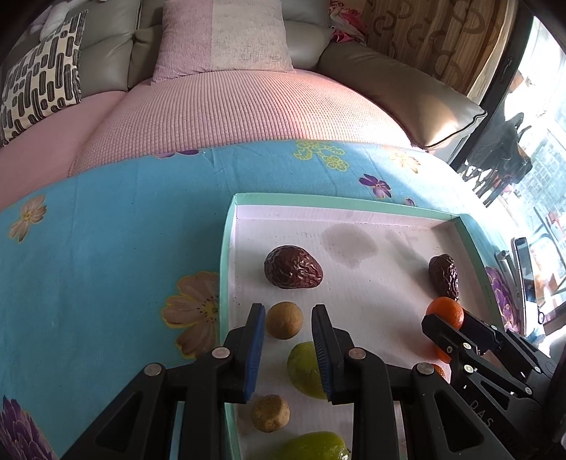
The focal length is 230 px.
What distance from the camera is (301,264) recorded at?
0.158m

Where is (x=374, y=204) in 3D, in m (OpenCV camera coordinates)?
(0.094, -0.027, 0.221)

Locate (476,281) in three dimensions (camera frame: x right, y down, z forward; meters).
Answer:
(0.246, 0.058, 0.205)

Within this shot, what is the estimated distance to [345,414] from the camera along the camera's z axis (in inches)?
4.74

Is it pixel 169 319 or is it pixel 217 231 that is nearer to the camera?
pixel 169 319

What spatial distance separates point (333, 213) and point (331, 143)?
16.4cm

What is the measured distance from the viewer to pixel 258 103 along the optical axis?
0.374 metres

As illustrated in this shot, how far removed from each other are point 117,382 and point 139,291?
7.9 centimetres

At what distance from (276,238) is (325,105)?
1.174 ft

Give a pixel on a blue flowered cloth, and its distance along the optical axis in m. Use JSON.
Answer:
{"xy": [108, 230], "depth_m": 0.180}

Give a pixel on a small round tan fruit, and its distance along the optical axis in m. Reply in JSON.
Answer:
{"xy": [284, 320], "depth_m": 0.138}

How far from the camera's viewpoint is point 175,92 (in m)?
0.386

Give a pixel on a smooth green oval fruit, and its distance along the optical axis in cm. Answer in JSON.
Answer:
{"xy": [304, 369], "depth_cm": 11.2}

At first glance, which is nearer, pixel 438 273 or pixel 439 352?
pixel 439 352

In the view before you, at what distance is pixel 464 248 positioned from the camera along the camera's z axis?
0.232 metres

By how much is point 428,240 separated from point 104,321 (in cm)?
35.2

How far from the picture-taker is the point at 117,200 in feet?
0.662

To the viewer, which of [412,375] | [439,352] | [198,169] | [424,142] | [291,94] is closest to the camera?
[412,375]

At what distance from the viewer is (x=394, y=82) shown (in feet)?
1.647

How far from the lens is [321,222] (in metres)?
0.224

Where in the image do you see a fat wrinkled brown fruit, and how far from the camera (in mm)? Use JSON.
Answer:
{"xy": [292, 266], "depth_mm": 156}
